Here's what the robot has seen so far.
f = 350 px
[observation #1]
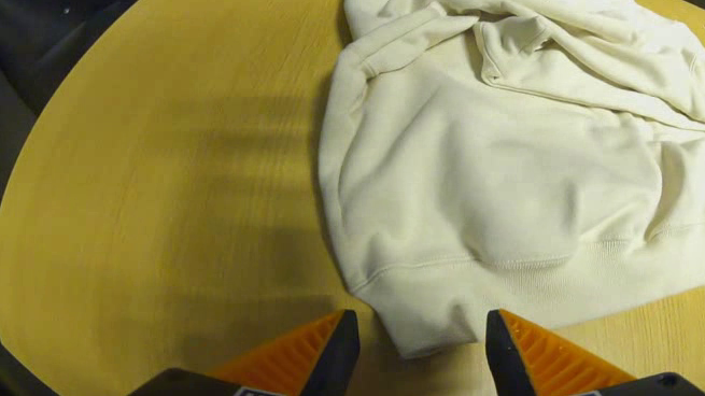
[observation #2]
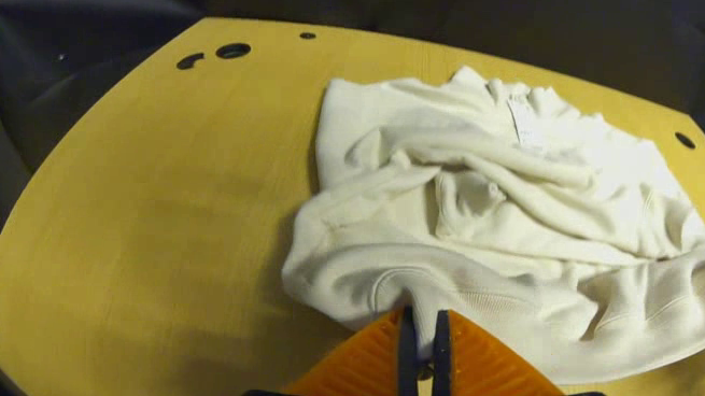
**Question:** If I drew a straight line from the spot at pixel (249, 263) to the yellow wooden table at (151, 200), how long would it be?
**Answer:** About 13.0 centimeters apart.

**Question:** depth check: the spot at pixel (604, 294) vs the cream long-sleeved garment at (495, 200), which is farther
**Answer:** That's the cream long-sleeved garment at (495, 200).

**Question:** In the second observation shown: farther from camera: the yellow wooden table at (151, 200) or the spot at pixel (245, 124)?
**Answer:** Probably the spot at pixel (245, 124).

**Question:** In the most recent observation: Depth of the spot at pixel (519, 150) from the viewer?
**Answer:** About 28.2 centimeters.

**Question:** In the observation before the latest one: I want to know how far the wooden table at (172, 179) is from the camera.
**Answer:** Its depth is about 21.8 centimeters.

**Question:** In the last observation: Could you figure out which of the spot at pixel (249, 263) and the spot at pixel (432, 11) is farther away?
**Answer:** The spot at pixel (432, 11), by depth.

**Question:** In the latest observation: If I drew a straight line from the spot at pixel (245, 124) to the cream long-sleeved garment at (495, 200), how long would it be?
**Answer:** It comes to 28.0 centimeters.

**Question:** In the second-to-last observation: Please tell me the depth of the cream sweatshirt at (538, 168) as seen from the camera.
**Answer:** About 17.5 centimeters.

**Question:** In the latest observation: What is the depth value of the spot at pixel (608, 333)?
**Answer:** About 16.4 centimeters.

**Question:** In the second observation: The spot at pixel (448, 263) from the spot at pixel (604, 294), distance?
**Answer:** Best guess: 13.3 centimeters.

